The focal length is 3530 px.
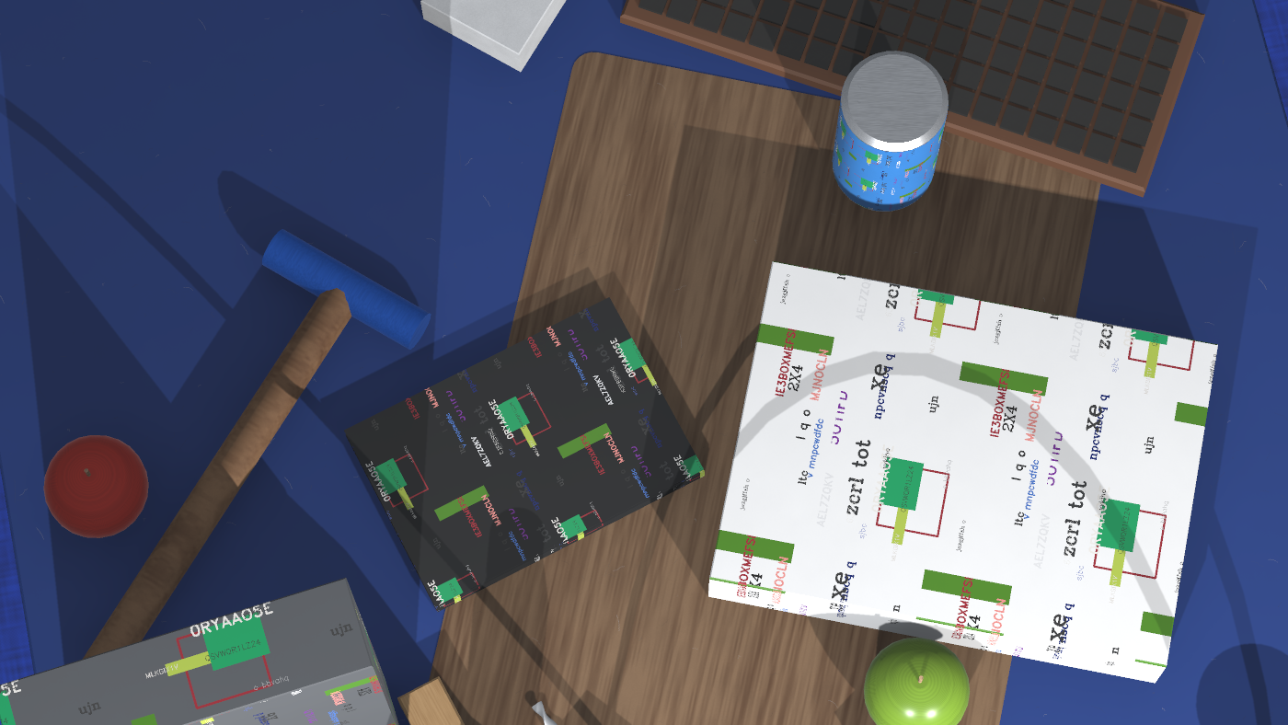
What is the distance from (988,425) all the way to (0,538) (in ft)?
3.85

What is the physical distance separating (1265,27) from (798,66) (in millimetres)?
1014

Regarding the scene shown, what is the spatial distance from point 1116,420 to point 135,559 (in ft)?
2.02

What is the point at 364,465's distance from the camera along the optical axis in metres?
2.21

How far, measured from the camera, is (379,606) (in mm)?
2200

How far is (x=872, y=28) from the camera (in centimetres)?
229.2

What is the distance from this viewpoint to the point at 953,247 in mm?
2264

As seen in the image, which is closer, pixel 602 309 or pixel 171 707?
pixel 171 707

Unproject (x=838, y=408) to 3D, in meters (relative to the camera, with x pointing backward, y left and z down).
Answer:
(-2.179, -0.120, 0.029)

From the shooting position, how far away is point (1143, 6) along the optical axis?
229.2cm

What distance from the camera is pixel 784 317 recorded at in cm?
219.6

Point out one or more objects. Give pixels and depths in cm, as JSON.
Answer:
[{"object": "box", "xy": [965, 472], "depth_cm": 216.7}, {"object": "can", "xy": [889, 131], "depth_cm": 215.7}]

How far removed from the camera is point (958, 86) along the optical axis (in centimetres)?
228.1

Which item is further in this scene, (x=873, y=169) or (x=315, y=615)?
(x=873, y=169)

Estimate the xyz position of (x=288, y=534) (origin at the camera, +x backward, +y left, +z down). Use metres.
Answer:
(-2.213, 0.223, 0.108)

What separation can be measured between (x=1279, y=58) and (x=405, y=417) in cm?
123.3

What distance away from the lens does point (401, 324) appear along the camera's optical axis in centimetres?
222.5
